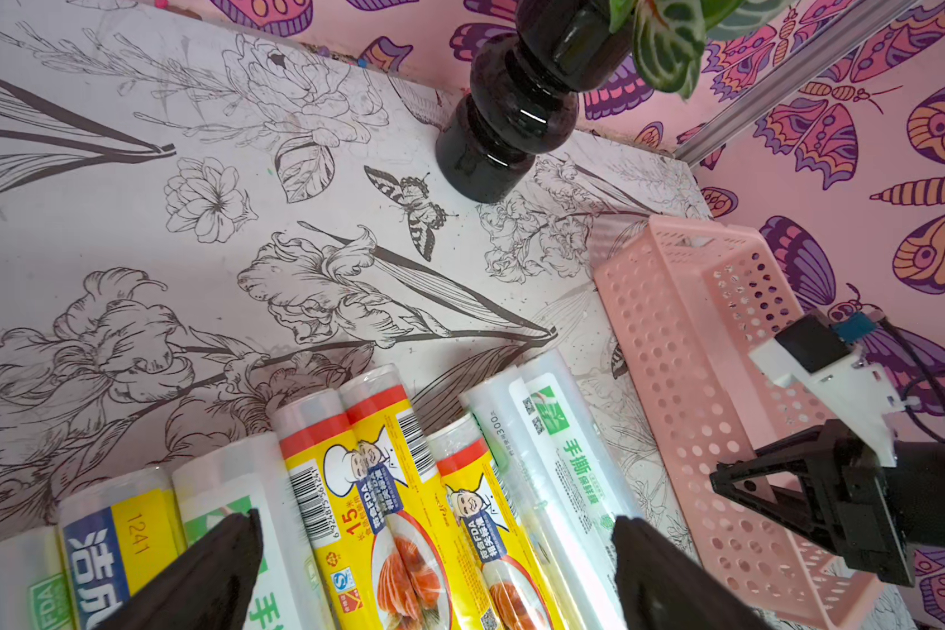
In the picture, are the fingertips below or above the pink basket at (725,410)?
The fingertips appear below the pink basket at (725,410) in the picture.
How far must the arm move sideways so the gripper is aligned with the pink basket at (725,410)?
Estimate: 0.242m right.
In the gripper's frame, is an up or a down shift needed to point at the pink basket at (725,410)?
The gripper should go down.
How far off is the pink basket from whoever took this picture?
The camera is 0.315m from the pink basket.
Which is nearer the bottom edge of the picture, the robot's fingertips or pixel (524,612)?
Pixel (524,612) is closer to the bottom edge than the robot's fingertips.
